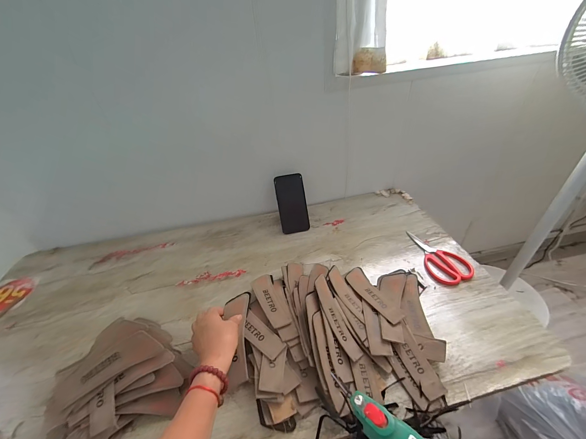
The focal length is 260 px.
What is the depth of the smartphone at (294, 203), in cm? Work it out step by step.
Opposite edges: (287, 174), (297, 232)
Physical size parallel to the image plane ≈ 17.4 cm
Size in the image = √((297 − 287)² + (232 − 174)²) = 59 px
Depth = focal length × physical size / size in the image = 260 × 17.4 / 59 = 76.7 cm
